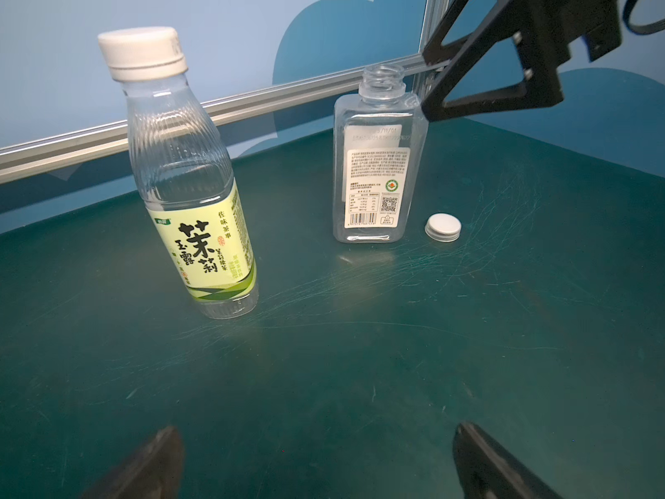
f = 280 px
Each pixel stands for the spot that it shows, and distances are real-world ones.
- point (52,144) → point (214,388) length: 37.7 centimetres
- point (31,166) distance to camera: 34.0 centimetres
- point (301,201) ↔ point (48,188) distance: 34.6 centimetres
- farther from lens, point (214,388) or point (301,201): Point (301,201)
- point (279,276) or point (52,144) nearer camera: Point (279,276)
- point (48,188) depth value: 36.9 centimetres
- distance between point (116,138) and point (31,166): 10.2 centimetres
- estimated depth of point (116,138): 39.5 centimetres
